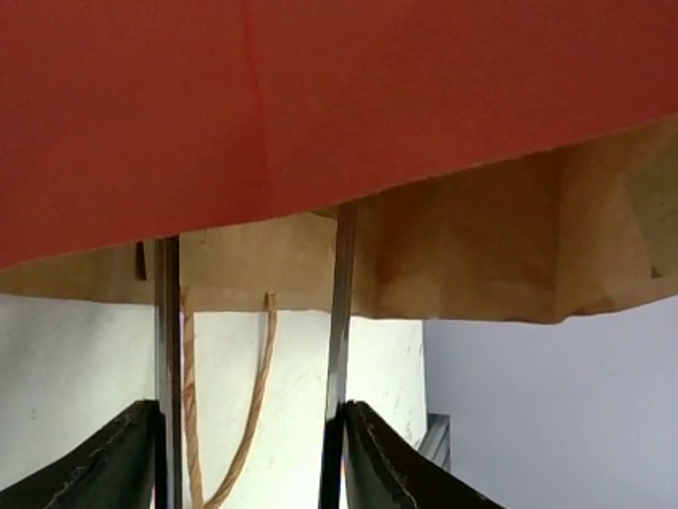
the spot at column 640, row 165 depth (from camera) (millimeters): 234
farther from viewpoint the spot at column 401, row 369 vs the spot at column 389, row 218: spot at column 401, row 369
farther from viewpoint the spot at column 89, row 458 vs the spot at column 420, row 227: spot at column 420, row 227
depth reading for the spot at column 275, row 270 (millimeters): 293
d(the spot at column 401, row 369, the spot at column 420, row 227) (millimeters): 190
